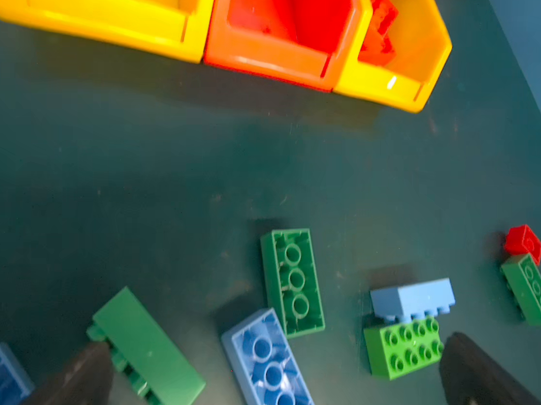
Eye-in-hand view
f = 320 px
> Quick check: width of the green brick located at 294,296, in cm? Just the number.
3.6
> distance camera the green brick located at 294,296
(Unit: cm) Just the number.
21.7
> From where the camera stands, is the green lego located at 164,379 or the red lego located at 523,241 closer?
green lego
